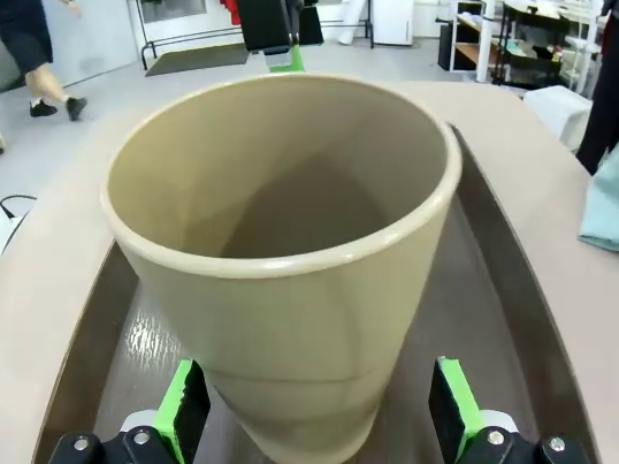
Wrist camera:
distance from camera to the spot at pixel (182, 66)? Roughly is fine. Spell it out. Answer: eleven feet
Camera distance of the spot at pixel (52, 144)? Roughly is fine. Spell it out. Answer: eight feet
What's the camera's distance to the spot at pixel (434, 13)? Roughly is fine. Spell it out. Answer: eleven feet
